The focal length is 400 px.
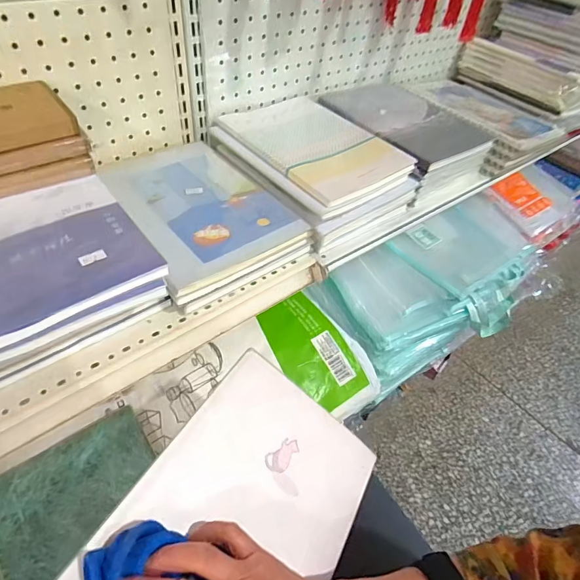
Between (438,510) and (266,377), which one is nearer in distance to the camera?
(266,377)

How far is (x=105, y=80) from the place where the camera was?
0.492 metres

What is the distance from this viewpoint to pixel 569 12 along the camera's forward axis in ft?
2.581

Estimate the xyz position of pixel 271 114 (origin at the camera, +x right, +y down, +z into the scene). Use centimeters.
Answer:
(-3.0, -29.1, 66.9)

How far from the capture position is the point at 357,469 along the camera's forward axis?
40.7 cm

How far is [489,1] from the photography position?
0.876 meters

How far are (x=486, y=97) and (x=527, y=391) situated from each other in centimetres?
90.2

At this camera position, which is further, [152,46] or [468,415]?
[468,415]

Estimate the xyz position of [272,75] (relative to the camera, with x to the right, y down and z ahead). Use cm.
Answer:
(-2.8, -34.1, 64.2)

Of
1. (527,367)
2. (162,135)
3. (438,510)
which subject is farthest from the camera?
(527,367)

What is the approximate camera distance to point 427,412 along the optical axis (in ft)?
3.969

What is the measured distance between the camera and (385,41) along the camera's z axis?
2.457 ft

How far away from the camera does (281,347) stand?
607 mm

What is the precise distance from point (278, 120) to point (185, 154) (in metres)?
0.195

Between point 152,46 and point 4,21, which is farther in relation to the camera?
point 152,46

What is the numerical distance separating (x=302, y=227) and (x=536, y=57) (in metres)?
0.741

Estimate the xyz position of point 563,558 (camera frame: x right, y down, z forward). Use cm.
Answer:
(19.7, 19.3, 29.0)

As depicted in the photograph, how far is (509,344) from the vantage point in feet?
4.588

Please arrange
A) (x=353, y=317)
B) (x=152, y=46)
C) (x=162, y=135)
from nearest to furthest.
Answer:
(x=152, y=46), (x=162, y=135), (x=353, y=317)

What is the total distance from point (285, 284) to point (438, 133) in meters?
0.393

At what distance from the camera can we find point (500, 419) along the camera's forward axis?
120.6 centimetres

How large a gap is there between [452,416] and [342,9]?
1.077 m

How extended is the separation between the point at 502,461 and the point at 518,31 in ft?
3.502
